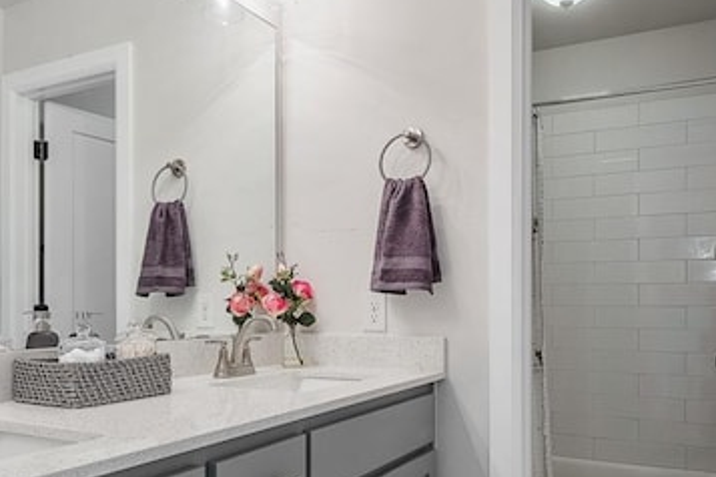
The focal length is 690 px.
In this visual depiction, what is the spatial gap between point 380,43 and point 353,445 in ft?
4.27

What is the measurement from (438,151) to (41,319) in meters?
1.23

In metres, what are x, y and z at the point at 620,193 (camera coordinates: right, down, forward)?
(1.30, -0.21, 3.58)

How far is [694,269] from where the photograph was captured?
339 cm

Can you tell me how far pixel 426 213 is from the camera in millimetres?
2075

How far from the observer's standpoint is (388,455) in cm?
176

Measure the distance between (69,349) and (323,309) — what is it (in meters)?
0.92

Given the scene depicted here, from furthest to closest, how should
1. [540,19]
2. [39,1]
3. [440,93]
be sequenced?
[540,19]
[440,93]
[39,1]

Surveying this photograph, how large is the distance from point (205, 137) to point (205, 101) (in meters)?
0.12

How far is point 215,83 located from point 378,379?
1.09m

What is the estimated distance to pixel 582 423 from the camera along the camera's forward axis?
3.54 meters

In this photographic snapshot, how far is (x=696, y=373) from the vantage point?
11.0 ft

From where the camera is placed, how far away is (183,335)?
2.04 meters

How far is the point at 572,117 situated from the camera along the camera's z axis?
12.1 ft

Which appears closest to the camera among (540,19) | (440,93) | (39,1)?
(39,1)

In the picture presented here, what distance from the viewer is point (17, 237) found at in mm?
1524

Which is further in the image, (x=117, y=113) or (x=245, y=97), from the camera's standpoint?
(x=245, y=97)

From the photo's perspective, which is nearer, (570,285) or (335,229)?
(335,229)

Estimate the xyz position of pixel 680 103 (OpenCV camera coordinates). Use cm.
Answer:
(153, -63, 348)

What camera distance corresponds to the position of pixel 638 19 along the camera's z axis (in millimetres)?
3344

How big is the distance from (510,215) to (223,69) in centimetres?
104

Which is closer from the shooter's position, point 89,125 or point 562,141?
point 89,125

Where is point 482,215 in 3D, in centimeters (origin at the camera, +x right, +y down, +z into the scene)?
(36, -6, 207)
